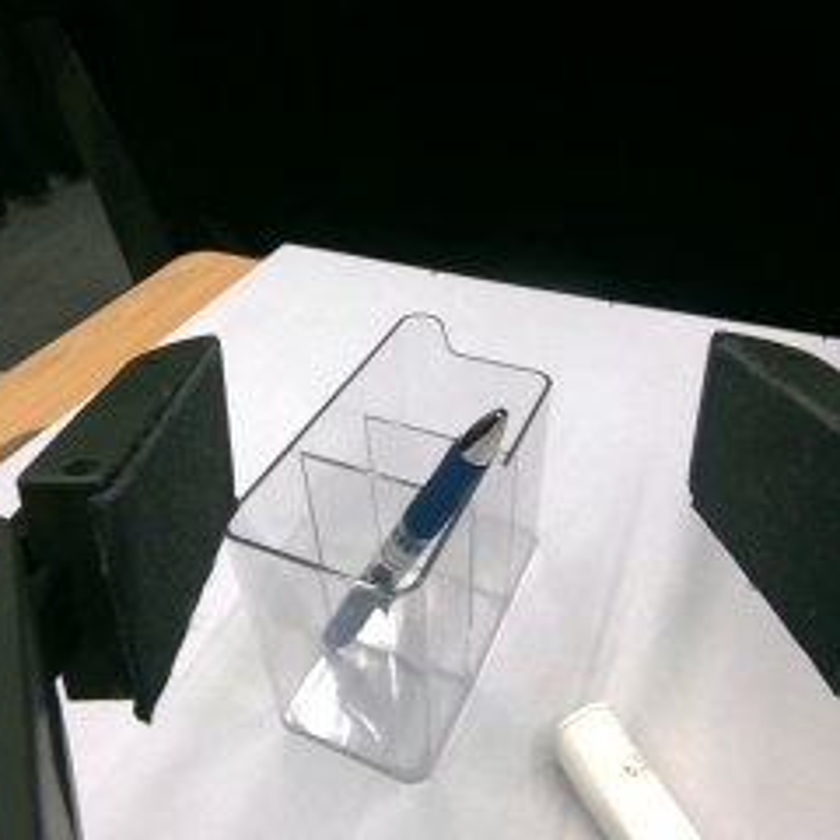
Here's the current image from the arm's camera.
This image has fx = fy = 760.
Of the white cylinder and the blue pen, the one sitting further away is the white cylinder.
